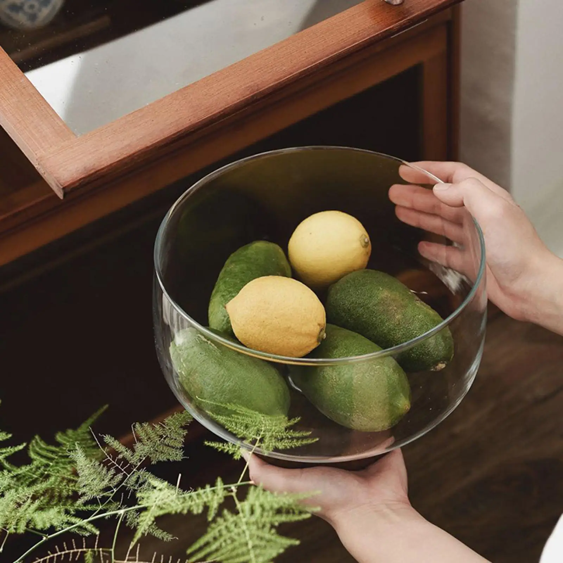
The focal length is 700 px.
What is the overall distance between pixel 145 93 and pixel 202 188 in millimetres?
113

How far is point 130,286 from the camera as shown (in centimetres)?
86

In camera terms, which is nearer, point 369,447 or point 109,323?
point 369,447

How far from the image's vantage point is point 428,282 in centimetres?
70

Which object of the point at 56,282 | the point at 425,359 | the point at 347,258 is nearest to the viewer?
the point at 425,359

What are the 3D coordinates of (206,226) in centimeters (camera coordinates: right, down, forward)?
(-7, -5, 66)

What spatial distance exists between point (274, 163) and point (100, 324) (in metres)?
0.34

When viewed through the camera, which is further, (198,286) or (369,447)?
(198,286)

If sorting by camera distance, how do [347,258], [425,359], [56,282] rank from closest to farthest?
[425,359] < [347,258] < [56,282]

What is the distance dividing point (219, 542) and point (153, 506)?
53mm

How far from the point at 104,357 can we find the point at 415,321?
48cm

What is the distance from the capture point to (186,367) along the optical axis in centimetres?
54

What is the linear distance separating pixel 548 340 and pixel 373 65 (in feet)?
1.92

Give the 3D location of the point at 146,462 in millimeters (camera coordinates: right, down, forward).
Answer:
(-192, 257, 989)

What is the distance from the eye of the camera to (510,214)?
2.14ft

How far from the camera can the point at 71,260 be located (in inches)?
30.7

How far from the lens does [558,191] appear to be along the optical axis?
1.18 meters

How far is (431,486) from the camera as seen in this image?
991 millimetres

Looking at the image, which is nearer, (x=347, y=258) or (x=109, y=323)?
(x=347, y=258)

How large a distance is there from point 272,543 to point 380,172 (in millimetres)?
395

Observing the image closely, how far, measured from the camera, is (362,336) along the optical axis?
0.56 metres

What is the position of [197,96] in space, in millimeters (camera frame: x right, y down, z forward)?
(-77, -170, 639)

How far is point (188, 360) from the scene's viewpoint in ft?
1.74
